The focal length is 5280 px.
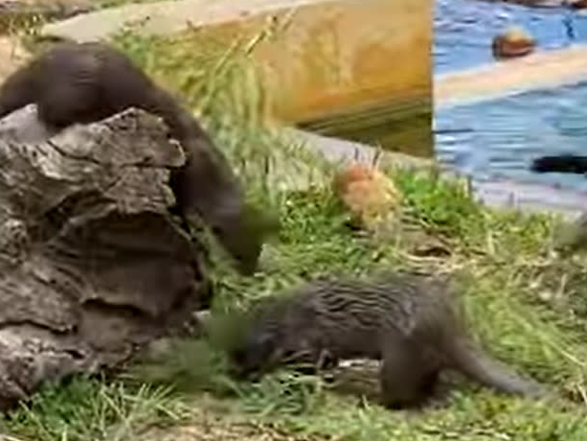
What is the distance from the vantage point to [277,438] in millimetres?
9432

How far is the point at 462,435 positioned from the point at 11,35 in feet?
24.3

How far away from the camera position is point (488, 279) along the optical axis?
11845 millimetres

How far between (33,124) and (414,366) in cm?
176

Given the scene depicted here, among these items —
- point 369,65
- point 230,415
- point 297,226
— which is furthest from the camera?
point 369,65

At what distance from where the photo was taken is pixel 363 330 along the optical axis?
1022 centimetres

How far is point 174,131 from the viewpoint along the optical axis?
11.3 m

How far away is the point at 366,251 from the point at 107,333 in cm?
198

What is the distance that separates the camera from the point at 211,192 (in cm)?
1125

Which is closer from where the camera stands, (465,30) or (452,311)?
(452,311)

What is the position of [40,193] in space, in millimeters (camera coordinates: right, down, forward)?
(-489, -53, 10196)

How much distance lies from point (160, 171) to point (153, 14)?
15.5 ft

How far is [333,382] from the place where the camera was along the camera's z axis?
10.3 metres

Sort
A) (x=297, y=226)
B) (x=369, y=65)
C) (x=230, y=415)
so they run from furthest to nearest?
(x=369, y=65), (x=297, y=226), (x=230, y=415)

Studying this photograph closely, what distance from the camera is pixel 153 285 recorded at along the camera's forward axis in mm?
10505

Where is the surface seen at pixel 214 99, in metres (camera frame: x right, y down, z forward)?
(-0.18, -0.28, 12.20)

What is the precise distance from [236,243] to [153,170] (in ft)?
3.06

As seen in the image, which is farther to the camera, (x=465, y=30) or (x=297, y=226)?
(x=465, y=30)

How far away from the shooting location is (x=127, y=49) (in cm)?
1302

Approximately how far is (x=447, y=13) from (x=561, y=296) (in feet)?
29.5

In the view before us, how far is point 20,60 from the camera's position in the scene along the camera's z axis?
14691mm

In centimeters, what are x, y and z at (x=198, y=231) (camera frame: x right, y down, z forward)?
(-20, 2, 1091)

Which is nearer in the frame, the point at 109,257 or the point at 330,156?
the point at 109,257
